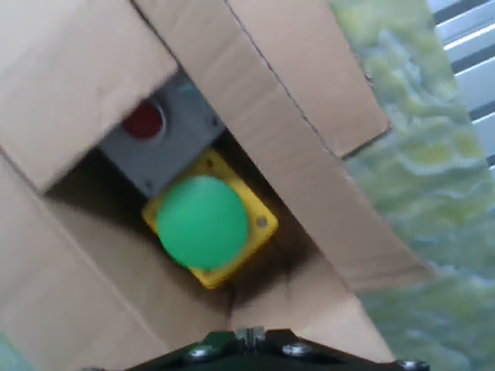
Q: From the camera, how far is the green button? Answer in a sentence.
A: Seen from the camera, the green button lies at a depth of 31.0 cm.
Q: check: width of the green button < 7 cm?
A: Yes.
